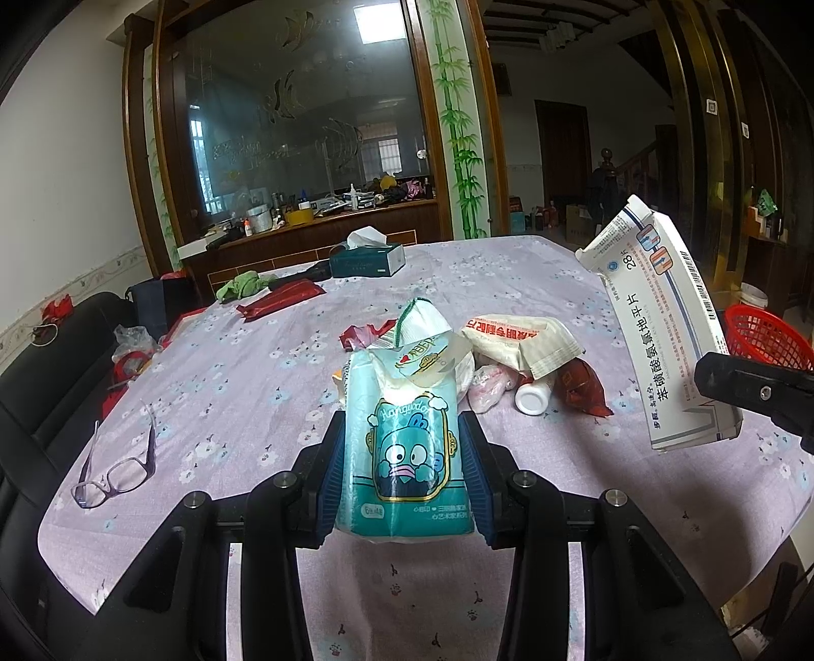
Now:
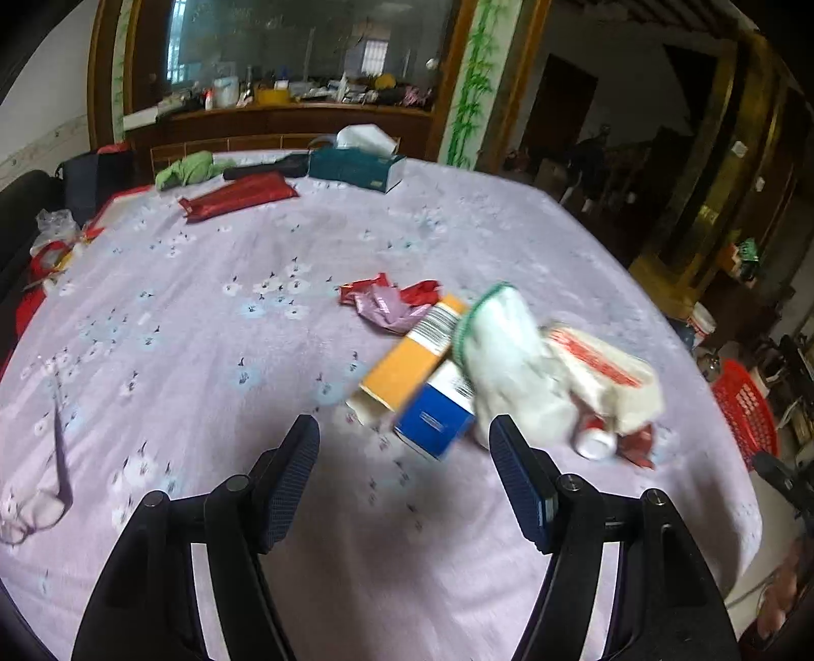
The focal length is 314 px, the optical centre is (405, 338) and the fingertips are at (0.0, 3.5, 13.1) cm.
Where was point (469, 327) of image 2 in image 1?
[399, 333]
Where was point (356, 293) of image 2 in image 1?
[349, 339]
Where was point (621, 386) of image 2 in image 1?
[522, 340]
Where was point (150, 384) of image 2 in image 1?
[219, 408]
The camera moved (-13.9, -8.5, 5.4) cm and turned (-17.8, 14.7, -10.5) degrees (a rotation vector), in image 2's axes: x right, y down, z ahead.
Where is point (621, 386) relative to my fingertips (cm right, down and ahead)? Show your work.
In image 1: (522, 340)
Lens distortion: too large to triangulate
Depth by eye ~ 17.1 cm
Right of the camera ~ 14.4 cm
Down from the camera ~ 3.2 cm
Offset = (right, down, depth) - fingertips = (14.4, 3.2, 17.1) - (0.0, 3.5, 13.1) = (14.4, -0.3, 4.0) cm
Between the fingers? no
